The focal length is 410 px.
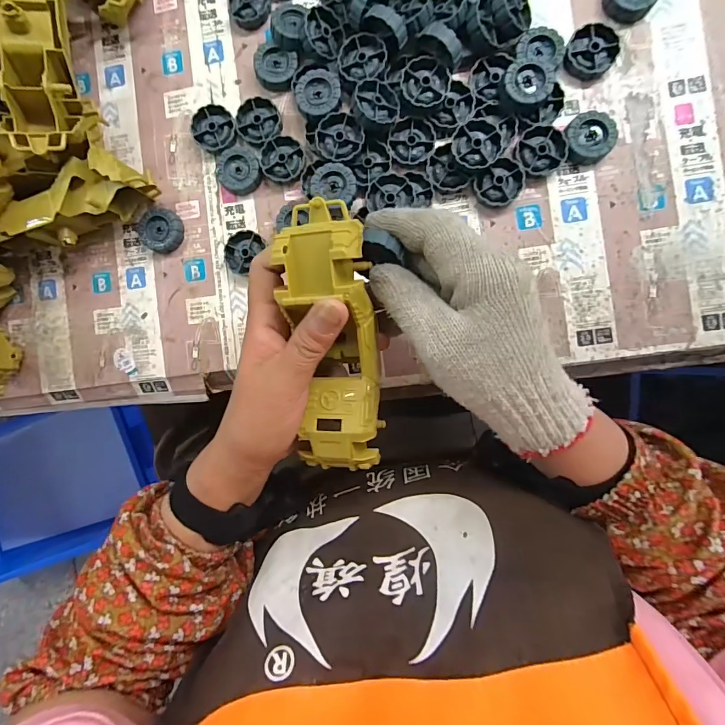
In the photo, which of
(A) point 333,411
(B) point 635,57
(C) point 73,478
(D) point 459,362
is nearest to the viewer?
(D) point 459,362

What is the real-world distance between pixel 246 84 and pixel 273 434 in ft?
1.024

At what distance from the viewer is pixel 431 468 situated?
1.091ft

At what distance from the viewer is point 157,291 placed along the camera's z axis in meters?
0.361

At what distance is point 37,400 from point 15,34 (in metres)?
0.319

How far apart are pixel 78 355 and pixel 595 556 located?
43.8cm

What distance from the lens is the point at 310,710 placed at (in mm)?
200

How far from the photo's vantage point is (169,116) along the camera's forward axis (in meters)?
0.342

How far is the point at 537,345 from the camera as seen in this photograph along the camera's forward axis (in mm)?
228

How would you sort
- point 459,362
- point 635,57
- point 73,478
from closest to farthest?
point 459,362, point 635,57, point 73,478

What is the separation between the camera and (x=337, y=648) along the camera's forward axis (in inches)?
8.99

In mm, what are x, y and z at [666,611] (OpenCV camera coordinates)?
(184, 151, 278)

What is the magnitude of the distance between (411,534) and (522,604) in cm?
8.2

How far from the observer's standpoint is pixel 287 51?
32.2 cm

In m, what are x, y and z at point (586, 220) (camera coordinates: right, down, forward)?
(0.184, -0.119, 0.342)

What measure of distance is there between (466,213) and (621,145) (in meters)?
0.132

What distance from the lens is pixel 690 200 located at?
337 mm

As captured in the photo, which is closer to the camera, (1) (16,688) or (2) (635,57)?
(1) (16,688)

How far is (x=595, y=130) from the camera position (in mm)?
327

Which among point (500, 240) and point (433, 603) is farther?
point (500, 240)

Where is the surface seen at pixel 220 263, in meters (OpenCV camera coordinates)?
(-0.130, -0.091, 0.353)

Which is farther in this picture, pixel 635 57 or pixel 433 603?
pixel 635 57

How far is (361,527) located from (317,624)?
79 millimetres
